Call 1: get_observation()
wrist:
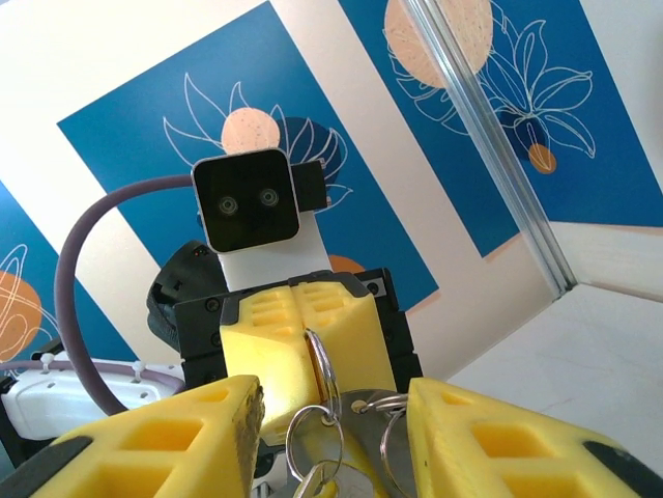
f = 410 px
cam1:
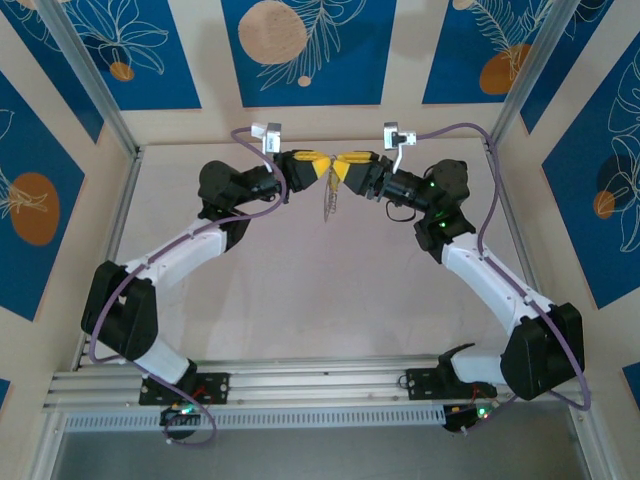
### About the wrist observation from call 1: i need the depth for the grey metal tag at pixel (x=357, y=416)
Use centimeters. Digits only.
10.9

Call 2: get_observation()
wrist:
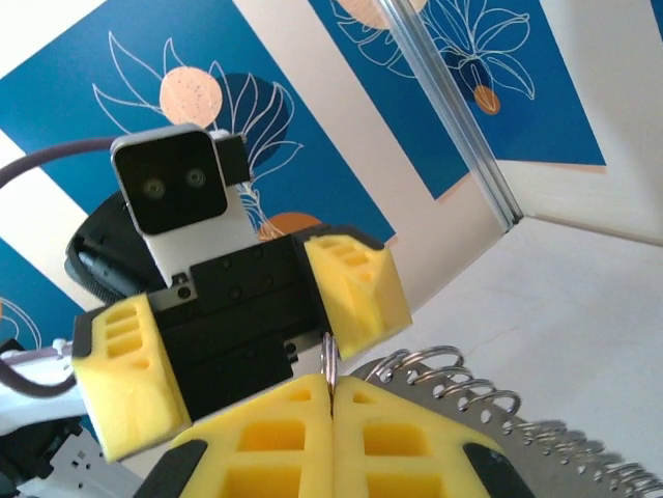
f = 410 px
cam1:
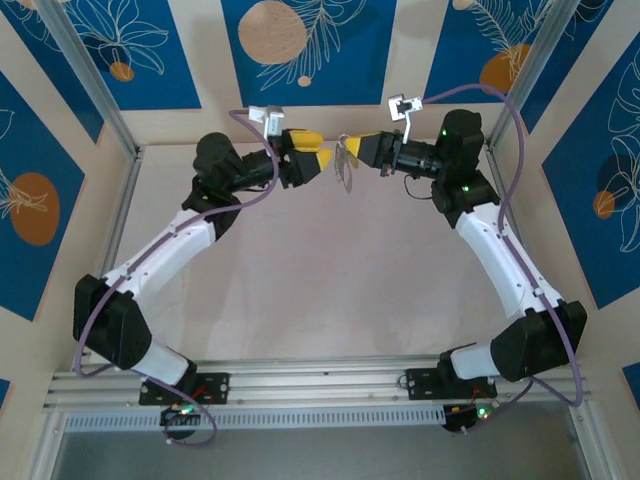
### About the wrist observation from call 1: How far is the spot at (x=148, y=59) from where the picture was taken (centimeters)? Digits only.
67.0

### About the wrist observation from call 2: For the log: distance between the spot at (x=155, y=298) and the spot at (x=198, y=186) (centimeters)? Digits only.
5.4

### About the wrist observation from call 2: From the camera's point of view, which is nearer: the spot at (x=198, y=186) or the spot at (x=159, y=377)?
spot at (x=159, y=377)

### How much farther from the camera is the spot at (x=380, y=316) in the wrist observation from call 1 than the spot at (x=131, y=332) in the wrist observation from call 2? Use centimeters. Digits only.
5.0

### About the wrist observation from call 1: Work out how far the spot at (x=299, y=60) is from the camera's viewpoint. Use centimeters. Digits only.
71.6

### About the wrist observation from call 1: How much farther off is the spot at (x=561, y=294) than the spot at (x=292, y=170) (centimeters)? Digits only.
65.8

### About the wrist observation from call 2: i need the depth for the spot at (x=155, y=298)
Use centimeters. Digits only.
18.2

